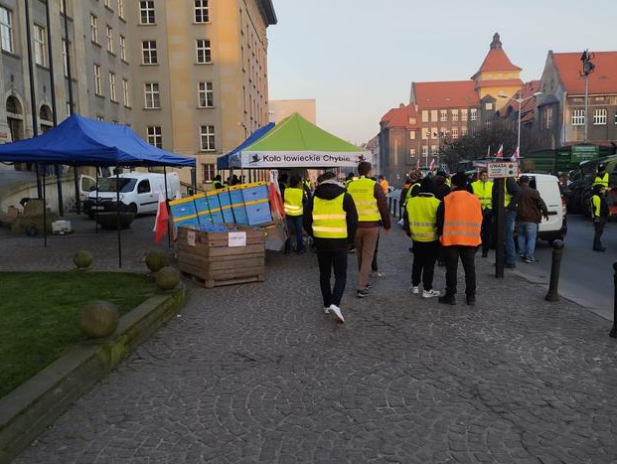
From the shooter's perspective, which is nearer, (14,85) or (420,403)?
(420,403)

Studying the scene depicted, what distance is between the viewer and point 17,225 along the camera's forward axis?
54.4ft

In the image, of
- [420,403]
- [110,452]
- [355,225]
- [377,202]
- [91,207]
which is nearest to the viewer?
[110,452]

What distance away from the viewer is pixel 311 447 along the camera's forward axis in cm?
346

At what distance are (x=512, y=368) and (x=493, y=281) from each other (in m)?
4.24

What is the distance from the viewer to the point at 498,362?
16.4ft

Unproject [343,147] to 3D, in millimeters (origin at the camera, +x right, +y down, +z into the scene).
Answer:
(805, -1954, 12330)

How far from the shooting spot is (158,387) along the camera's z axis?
14.8 ft

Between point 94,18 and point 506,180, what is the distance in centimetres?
3496

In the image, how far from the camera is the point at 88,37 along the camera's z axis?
3511 centimetres

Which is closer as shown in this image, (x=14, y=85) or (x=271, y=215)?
(x=271, y=215)

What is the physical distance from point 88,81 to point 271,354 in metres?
34.4

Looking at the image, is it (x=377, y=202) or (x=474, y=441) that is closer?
(x=474, y=441)

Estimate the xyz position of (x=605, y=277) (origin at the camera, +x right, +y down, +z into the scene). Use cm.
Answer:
(521, 80, 934)

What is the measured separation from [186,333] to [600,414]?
413 centimetres

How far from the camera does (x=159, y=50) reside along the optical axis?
45.7 m

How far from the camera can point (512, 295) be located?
7.76 m

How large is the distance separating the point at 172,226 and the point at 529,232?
7.37 meters

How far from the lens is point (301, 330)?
6097 mm

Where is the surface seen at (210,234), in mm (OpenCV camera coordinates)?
(-1517, 46, 8250)

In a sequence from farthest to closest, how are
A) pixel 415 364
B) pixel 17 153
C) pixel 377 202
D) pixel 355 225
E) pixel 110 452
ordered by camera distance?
pixel 17 153
pixel 377 202
pixel 355 225
pixel 415 364
pixel 110 452

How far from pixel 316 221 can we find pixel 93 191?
20439 mm

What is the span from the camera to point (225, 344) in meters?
5.66
